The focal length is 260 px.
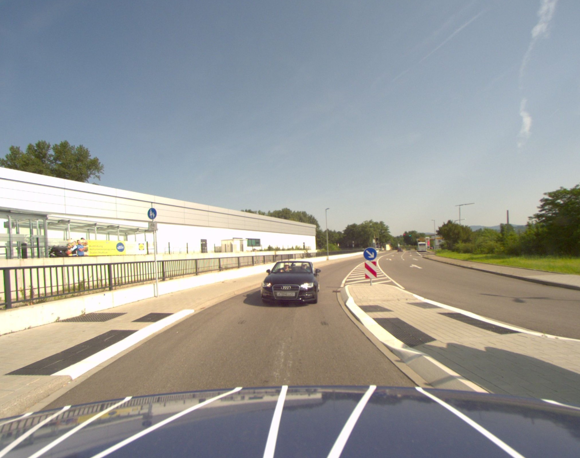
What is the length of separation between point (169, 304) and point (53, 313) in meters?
2.97

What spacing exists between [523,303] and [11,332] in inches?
553

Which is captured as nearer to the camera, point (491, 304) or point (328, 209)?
point (491, 304)

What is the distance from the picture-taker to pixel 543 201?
26.7 meters

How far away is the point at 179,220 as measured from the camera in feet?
107

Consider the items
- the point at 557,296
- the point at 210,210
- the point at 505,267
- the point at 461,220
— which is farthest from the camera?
the point at 461,220

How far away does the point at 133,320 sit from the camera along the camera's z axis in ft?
20.9

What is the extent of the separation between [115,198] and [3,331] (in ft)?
81.0

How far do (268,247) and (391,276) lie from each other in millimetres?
34131

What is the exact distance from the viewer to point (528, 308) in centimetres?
796

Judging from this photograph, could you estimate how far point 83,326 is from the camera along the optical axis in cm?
588

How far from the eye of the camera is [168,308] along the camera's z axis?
769 cm

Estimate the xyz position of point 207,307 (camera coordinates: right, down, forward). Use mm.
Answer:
(-2601, 2455, 7856)

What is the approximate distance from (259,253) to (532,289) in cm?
3227

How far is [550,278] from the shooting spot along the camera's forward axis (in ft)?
45.7

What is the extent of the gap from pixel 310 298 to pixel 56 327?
256 inches

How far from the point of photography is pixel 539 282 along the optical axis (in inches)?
510

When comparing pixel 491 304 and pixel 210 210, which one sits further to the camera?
pixel 210 210

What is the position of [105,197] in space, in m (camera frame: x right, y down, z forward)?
(-17.83, -2.92, 25.18)

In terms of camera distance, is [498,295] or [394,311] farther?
[498,295]

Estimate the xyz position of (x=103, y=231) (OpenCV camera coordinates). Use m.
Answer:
(-16.05, 0.23, 22.07)

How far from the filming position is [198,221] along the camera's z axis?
3512 centimetres

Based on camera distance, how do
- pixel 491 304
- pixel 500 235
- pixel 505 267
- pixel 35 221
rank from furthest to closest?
pixel 500 235
pixel 505 267
pixel 35 221
pixel 491 304
